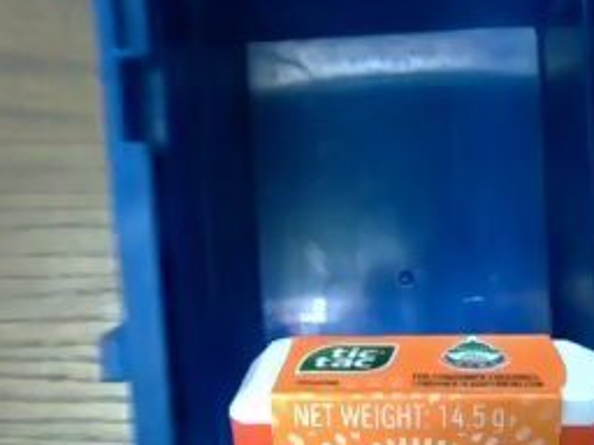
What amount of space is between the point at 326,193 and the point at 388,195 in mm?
17

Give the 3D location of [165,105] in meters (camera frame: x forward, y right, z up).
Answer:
(0.141, -0.023, 0.021)

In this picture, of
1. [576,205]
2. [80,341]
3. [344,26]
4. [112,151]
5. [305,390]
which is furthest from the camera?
[80,341]

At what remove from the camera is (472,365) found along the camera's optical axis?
0.076 meters

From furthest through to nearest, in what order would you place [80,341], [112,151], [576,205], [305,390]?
1. [80,341]
2. [576,205]
3. [112,151]
4. [305,390]

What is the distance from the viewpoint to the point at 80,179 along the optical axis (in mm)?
224

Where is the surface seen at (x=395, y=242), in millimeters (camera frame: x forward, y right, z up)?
(203, 27, -5)

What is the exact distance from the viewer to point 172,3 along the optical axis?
0.152 m

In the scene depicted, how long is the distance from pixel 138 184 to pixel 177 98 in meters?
0.023

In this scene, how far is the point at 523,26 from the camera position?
0.650 ft

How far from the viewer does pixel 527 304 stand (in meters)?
0.198

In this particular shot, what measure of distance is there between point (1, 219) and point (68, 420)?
61 millimetres

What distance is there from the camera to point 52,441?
8.79 inches

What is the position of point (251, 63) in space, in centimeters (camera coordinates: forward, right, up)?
(20.9, -1.1, 4.2)

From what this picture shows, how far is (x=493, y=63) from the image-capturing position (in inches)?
7.90

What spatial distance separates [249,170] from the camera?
203 millimetres

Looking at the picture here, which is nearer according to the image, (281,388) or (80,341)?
(281,388)

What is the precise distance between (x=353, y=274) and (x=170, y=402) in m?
0.084

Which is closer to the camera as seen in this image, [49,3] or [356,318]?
[356,318]

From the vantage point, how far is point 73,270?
22.4cm

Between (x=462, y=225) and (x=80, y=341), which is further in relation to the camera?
(x=80, y=341)

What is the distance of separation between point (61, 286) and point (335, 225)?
0.081 metres
